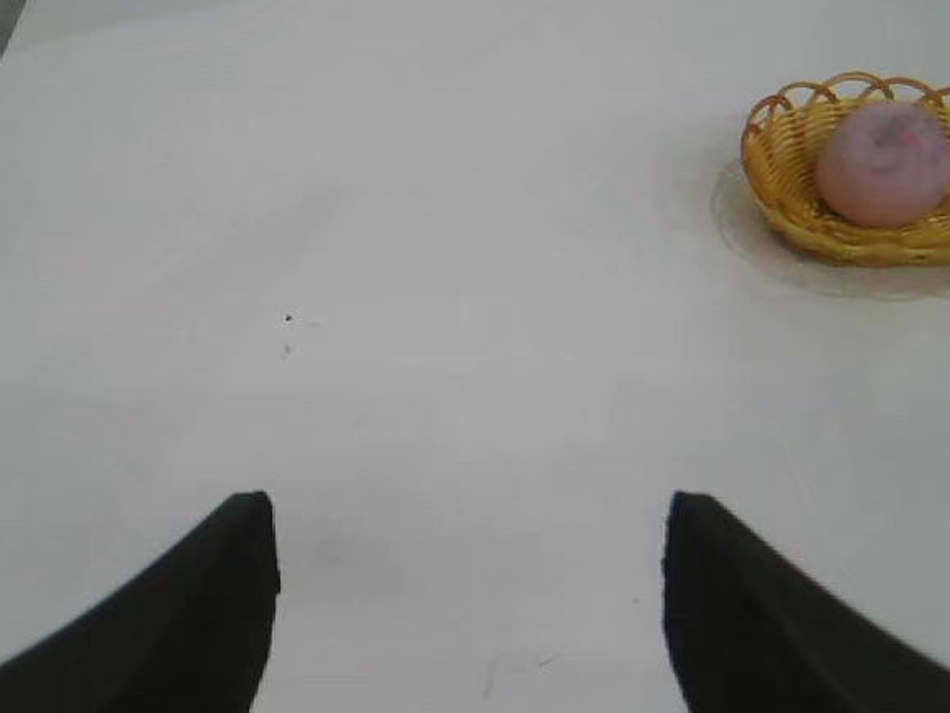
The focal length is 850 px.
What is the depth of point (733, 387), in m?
0.359
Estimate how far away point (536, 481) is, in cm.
33.5
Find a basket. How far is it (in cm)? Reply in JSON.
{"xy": [782, 174], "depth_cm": 40.8}
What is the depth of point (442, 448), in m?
0.345
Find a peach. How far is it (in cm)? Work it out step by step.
Position in the image: (883, 160)
Edges: (884, 101), (884, 226)
Size in pixels = 226 - 101 = 125 px
Real size: about 5.7 cm
Depth = focal length * real size / size in pixels = 850 * 5.7 / 125 = 38.8 cm
